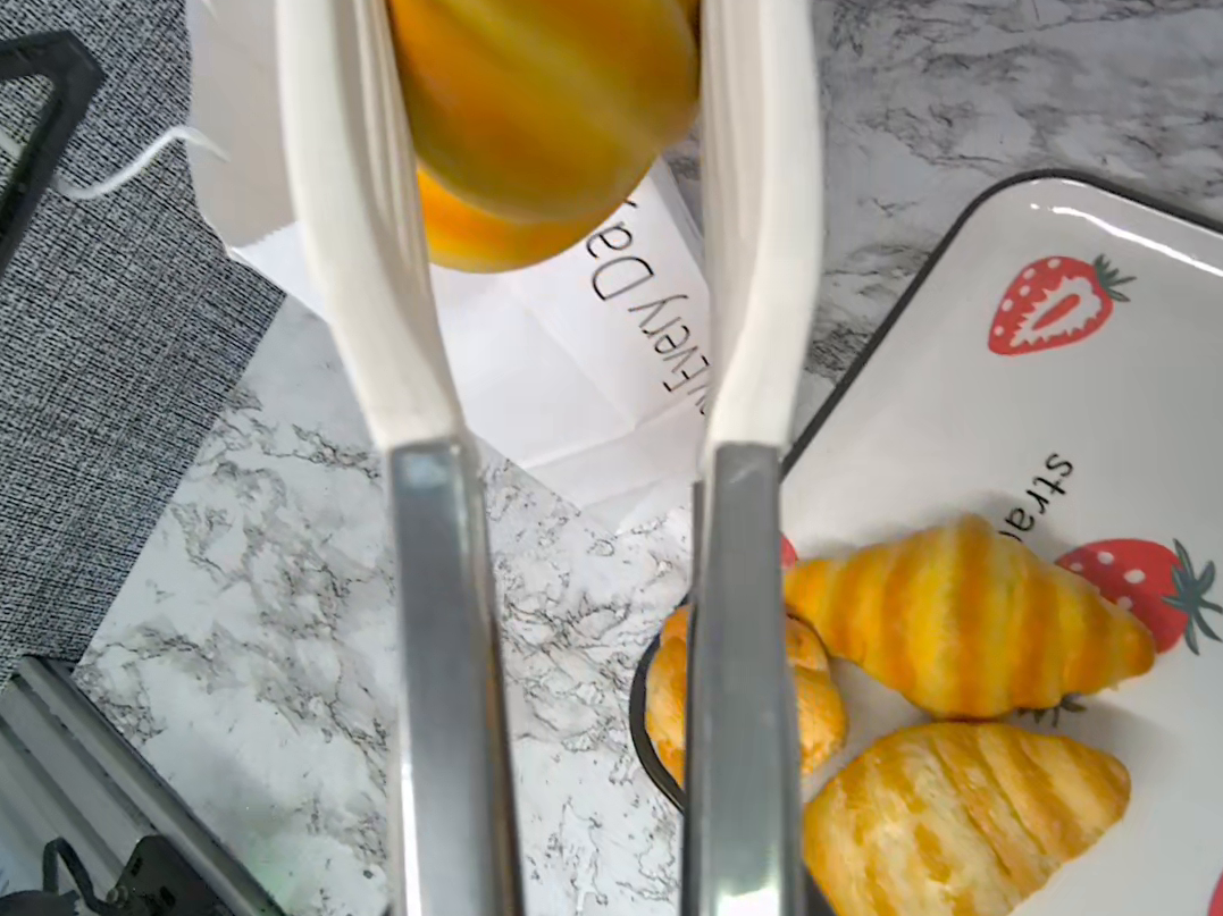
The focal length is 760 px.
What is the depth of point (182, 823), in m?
0.490
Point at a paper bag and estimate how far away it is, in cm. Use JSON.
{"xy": [577, 341], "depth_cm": 27.4}
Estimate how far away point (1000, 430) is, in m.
0.374
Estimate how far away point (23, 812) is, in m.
0.548
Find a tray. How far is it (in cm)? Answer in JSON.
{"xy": [1198, 412], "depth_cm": 34.4}
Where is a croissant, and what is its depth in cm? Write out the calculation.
Pixel: (948, 611)
Endpoints: (917, 706), (1016, 540)
Size in pixels = sqrt((1016 - 917)^2 + (706 - 540)^2) = 193 px
Physical size: about 7.7 cm
Distance = focal length * physical size / size in pixels = 760 * 7.7 / 193 = 30.3 cm
